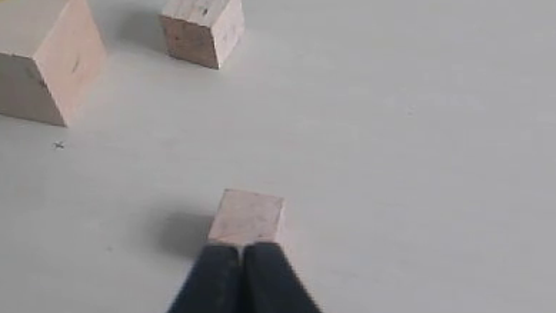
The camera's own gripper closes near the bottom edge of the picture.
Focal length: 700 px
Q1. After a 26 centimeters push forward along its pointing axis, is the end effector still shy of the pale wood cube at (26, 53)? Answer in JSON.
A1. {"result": true}

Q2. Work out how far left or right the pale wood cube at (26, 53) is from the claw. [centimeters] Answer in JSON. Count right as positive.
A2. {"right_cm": -14.2}

